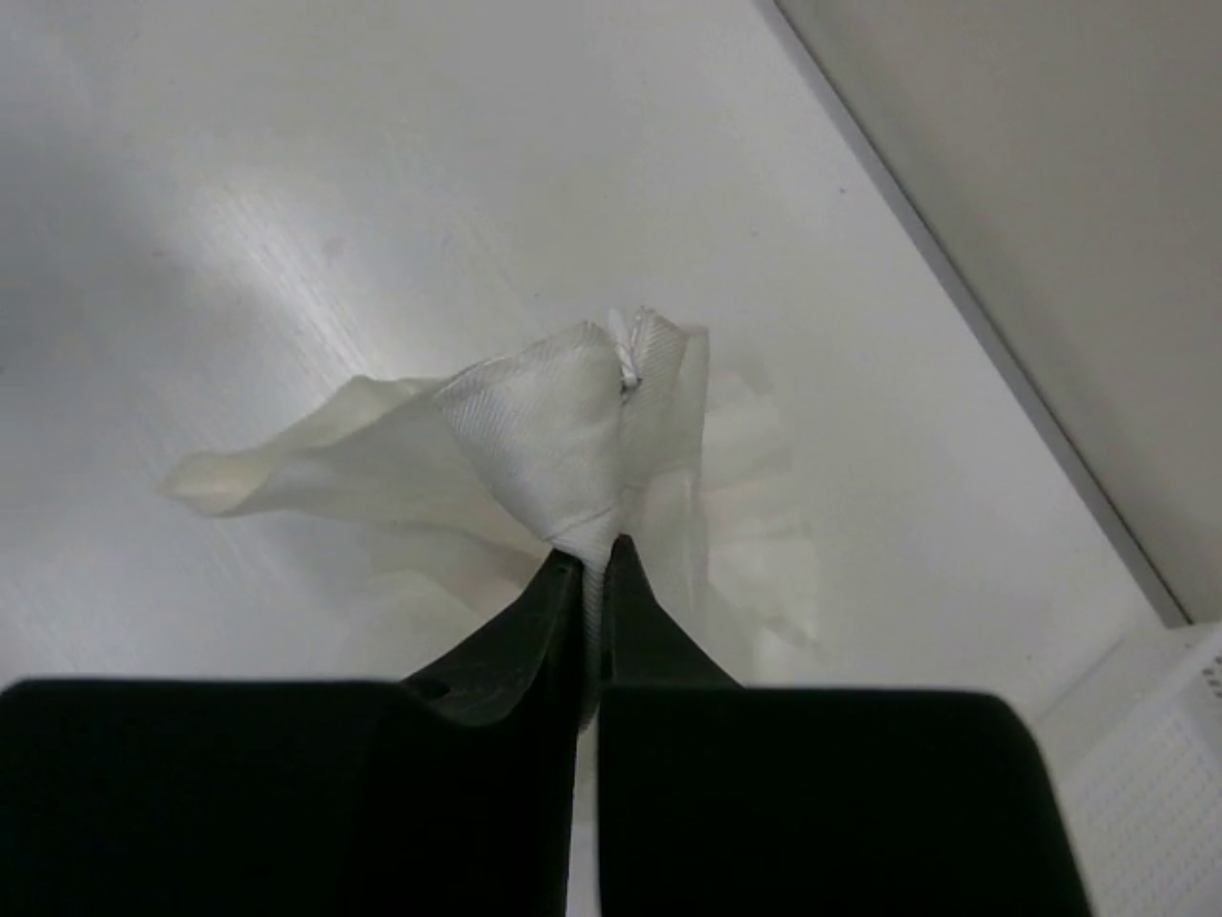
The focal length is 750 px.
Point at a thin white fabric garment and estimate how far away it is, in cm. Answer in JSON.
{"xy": [562, 444], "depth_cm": 13.4}
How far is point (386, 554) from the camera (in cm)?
44.4
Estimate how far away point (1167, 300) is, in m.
0.439
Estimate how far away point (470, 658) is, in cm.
8.6
